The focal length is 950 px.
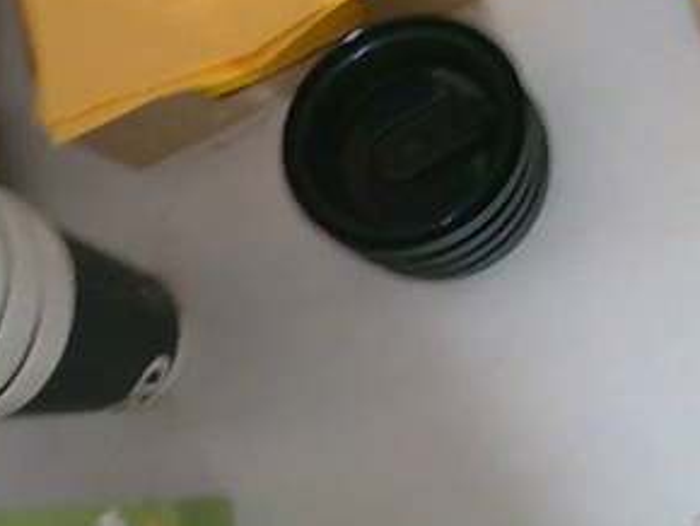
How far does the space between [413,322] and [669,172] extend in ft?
0.372

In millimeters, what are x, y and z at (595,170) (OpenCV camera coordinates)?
(94, -36, 365)

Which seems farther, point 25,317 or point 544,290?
point 544,290

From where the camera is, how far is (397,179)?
0.346m

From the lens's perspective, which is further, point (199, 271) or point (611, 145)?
point (199, 271)

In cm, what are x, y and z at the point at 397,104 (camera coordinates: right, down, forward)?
(1.7, -5.9, 35.4)

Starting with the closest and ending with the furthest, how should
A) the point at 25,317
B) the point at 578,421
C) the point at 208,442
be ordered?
the point at 25,317, the point at 578,421, the point at 208,442

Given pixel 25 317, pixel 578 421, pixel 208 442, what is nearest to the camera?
pixel 25 317

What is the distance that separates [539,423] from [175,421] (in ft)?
0.530

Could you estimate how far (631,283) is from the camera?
0.351 meters

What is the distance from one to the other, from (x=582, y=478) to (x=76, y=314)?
0.632 ft

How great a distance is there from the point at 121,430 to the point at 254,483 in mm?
73

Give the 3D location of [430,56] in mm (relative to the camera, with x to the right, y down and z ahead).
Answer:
(29, -75, 346)

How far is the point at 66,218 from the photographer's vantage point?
1.530 feet

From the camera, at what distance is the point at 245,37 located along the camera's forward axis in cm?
37.9

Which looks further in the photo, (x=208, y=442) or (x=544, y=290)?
(x=208, y=442)

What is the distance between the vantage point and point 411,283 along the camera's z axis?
0.386m

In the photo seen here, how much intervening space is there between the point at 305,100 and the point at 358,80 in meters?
0.022

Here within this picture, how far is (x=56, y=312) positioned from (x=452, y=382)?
151mm

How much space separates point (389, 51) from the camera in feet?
1.139

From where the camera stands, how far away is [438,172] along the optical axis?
34.1 centimetres

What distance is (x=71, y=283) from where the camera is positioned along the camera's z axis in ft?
1.106

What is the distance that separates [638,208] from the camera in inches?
13.99
